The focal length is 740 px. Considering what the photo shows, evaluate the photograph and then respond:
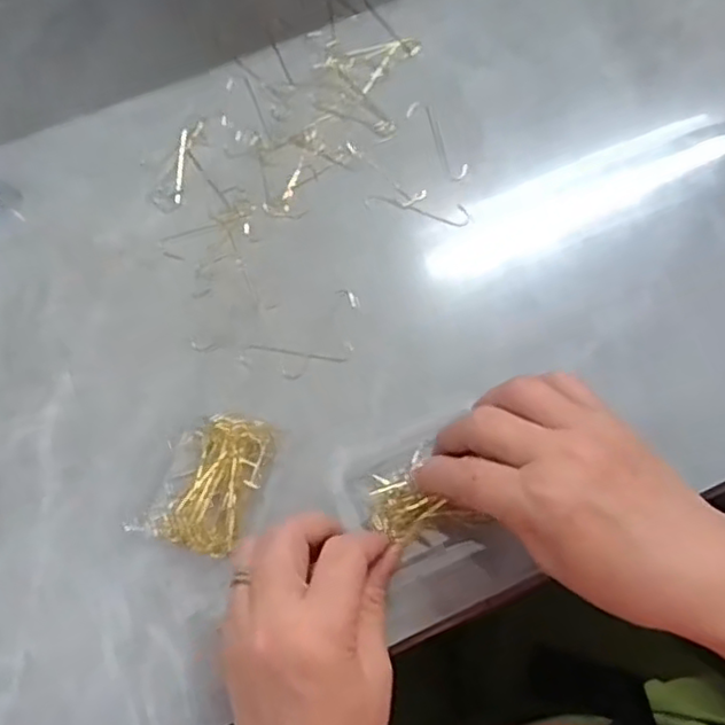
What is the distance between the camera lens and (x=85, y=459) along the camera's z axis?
1.306 ft

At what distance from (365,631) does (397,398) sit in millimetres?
133

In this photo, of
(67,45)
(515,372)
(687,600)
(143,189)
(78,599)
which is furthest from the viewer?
(67,45)

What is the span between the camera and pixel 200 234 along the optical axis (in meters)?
0.45

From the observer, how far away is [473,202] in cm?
45.4

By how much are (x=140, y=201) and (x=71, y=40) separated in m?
0.15

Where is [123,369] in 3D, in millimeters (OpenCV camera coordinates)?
(-135, 4, 417)

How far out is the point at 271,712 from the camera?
29.8 cm

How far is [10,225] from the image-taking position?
0.45 metres

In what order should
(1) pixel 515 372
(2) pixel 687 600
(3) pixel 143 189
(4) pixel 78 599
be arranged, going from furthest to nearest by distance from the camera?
1. (3) pixel 143 189
2. (1) pixel 515 372
3. (4) pixel 78 599
4. (2) pixel 687 600

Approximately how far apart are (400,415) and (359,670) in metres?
0.14

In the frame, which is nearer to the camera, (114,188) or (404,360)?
(404,360)

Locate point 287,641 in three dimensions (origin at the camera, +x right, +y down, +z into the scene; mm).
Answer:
(-30, 110, 292)

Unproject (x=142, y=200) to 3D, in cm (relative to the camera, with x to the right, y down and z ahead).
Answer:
(-13.6, -10.1, 46.0)

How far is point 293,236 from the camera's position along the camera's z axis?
0.45 metres

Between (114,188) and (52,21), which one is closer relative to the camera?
(114,188)

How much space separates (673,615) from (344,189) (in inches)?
11.65

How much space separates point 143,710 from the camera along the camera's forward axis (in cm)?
35.4

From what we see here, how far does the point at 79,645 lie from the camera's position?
367mm

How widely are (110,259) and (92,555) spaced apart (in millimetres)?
173

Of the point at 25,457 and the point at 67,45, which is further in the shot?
the point at 67,45

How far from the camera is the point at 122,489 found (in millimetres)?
389

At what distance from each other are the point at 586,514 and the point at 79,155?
14.72 inches
